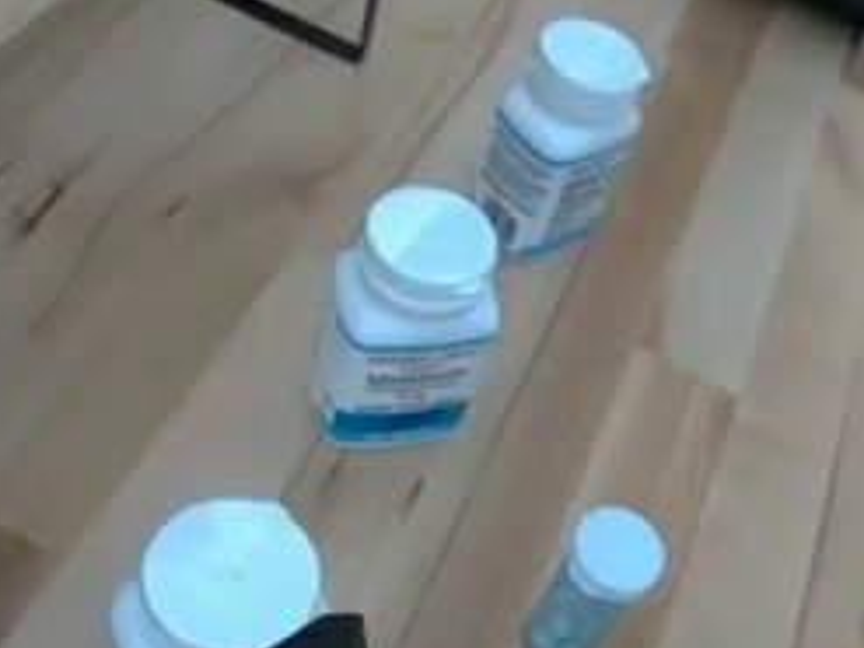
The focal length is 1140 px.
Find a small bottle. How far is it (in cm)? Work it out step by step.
Position in the image: (411, 331)
Endpoints: (334, 306), (495, 340)
Size in the image = √((495 - 334)² + (340 - 306)²) = 165 px
Actual size ≈ 5.0 cm
Distance from the camera = focal length × actual size / size in the image = 1140 × 5.0 / 165 = 34.5 cm
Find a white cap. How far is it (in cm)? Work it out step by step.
Position in the image: (613, 537)
Endpoints: (571, 553), (662, 553)
Size in the image = 662 - 571 = 91 px
Actual size ≈ 2.6 cm
Distance from the camera = focal length × actual size / size in the image = 1140 × 2.6 / 91 = 32.6 cm
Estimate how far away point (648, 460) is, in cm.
41.7
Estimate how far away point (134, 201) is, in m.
0.412
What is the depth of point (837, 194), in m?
0.539
